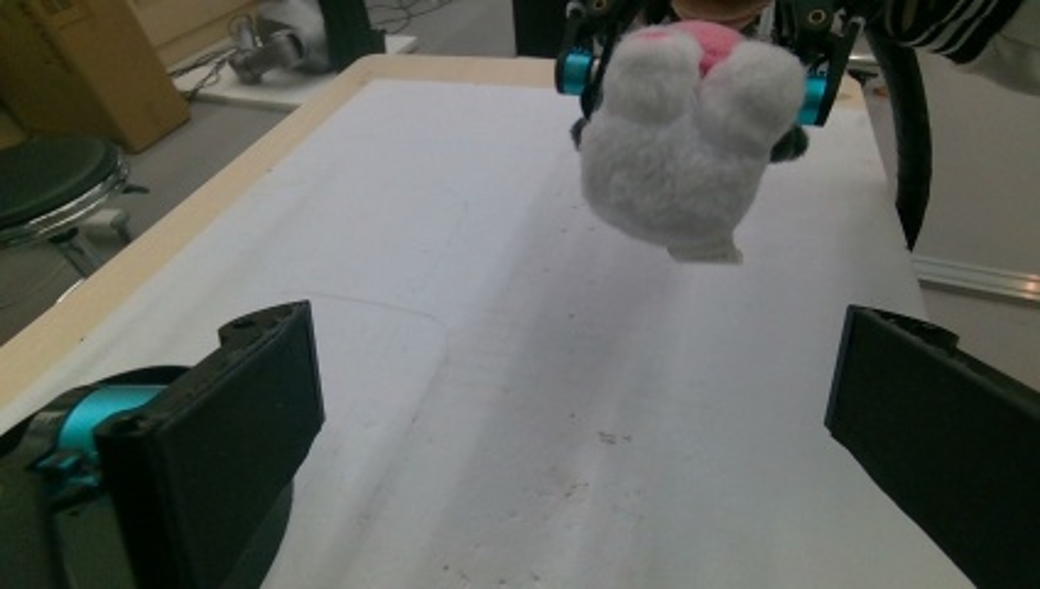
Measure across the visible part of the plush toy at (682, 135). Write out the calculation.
Actual size ≈ 4.0 cm
Edges: (601, 103), (763, 167)
Size in pixels = √((763 − 601)² + (167 − 103)²) = 174 px
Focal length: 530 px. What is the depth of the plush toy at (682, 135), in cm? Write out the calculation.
Depth = focal length × actual size ÷ size in pixels = 530 × 4.0 ÷ 174 = 12.2 cm
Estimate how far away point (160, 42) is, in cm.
230.8
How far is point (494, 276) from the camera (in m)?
0.356
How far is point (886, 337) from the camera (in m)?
0.082
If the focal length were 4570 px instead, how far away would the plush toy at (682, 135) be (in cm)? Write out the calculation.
Depth = focal length × actual size ÷ size in pixels = 4570 × 4.0 ÷ 174 = 105.1 cm
